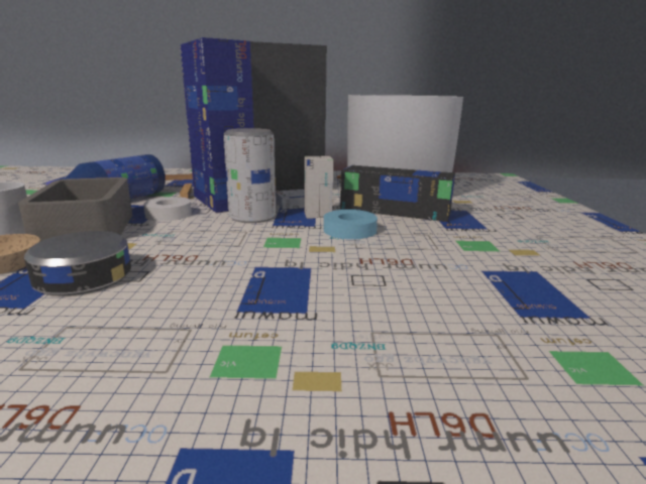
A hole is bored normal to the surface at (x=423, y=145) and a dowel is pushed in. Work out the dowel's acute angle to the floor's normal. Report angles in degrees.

88 deg

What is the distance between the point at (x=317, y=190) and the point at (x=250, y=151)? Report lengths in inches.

4.3 inches

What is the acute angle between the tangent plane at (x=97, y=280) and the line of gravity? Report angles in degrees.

0 deg

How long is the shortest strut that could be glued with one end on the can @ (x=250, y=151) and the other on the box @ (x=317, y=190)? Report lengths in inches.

1.7 inches

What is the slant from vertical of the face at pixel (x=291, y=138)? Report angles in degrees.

0 deg

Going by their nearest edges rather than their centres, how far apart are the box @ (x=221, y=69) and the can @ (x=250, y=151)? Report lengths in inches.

0.4 inches

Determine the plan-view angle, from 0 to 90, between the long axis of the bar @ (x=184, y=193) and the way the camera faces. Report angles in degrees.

11 deg

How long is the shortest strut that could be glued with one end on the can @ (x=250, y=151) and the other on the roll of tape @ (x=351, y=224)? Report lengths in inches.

3.1 inches

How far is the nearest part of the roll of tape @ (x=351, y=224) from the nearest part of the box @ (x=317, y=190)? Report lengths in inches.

1.1 inches

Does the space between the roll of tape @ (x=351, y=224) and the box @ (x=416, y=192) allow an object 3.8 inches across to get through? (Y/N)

N

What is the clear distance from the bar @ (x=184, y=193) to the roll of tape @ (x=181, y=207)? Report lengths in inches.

2.2 inches

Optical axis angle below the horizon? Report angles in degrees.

20 deg

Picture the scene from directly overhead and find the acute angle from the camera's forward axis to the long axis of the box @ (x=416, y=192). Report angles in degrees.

69 deg

